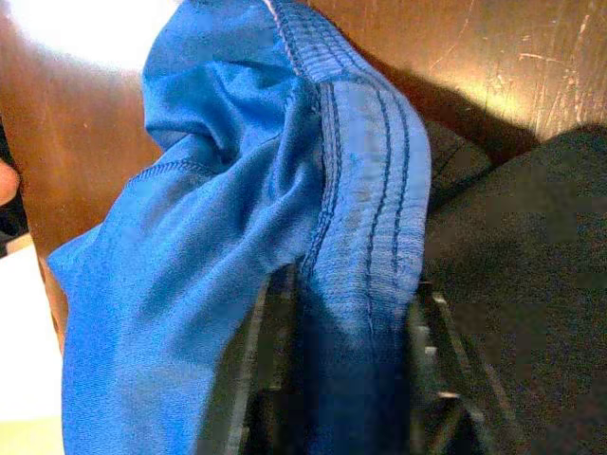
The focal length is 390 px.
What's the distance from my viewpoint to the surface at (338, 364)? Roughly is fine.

~3 inches

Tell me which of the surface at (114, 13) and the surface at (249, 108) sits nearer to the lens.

The surface at (249, 108)

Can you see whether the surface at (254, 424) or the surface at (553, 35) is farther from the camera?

The surface at (553, 35)

